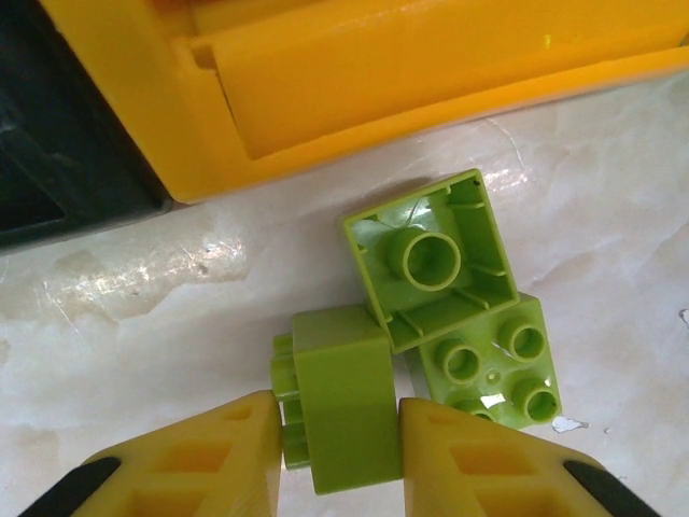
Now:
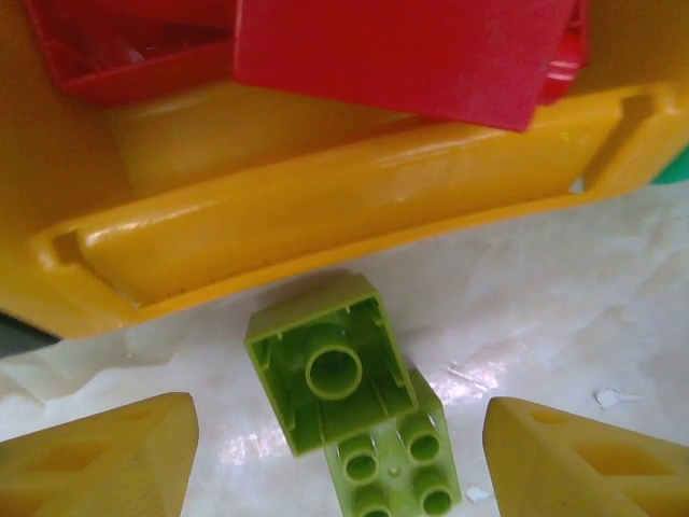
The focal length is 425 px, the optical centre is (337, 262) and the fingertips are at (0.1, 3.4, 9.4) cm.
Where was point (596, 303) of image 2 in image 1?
[678, 213]
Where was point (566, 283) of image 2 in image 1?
[648, 192]
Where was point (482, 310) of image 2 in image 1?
[563, 221]
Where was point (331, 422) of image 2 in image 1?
[427, 317]
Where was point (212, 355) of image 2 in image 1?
[291, 270]
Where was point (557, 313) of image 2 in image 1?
[639, 224]
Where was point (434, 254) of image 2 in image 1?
[513, 161]
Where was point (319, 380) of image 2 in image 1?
[414, 272]
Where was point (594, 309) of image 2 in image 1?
[676, 220]
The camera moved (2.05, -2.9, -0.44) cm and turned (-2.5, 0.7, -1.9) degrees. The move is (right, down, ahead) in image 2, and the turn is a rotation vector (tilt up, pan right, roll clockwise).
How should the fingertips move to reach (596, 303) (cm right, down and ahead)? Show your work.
Match in image 1: (678, 213)
Lens distortion: small
Corrected for the turn = (678, 213) rotated by (2.5, -0.7, 1.9) degrees = (673, 206)
Parallax in y = 206 - 303 = -97 px
Pixels from centre = 206 - 262 = -56 px
Depth = (focal length · move down - pixels from centre · move ahead) / parallax = (425 · (-2.9) - (-56) · (-0.44)) / (-97) = (-1232.5 - 24.64) / (-97) = -1257.14 / (-97) = 13.0 cm
Right of the camera ≈ 8.1 cm
Down from the camera ≈ 1.3 cm
From the fingertips = (right, down, depth) - fingertips = (8.1, 1.3, 13.0) - (0.1, 3.4, 9.4) = (8.0, -2.1, 3.6) cm
Between the fingers? no
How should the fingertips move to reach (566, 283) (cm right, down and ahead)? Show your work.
Match in image 1: (648, 192)
Lens distortion: small
Corrected for the turn = (648, 192) rotated by (2.5, -0.7, 1.9) degrees = (645, 184)
Parallax in y = 184 - 283 = -99 px
Pixels from centre = 184 - 262 = -78 px
Depth = (focal length · move down - pixels from centre · move ahead) / parallax = (425 · (-2.9) - (-78) · (-0.44)) / (-99) = (-1232.5 - 34.32) / (-99) = -1266.82 / (-99) = 12.8 cm
Right of the camera = (x - centre x) · depth / focal length = (566 - 337) · 12.8 / 425 = 6.9 cm
Down from the camera = (y - centre y) · depth / focal length = (283 - 262) · 12.8 / 425 = 0.6 cm
From the fingertips = (right, down, depth) - fingertips = (6.9, 0.6, 12.8) - (0.1, 3.4, 9.4) = (6.8, -2.8, 3.4) cm
Between the fingers? no
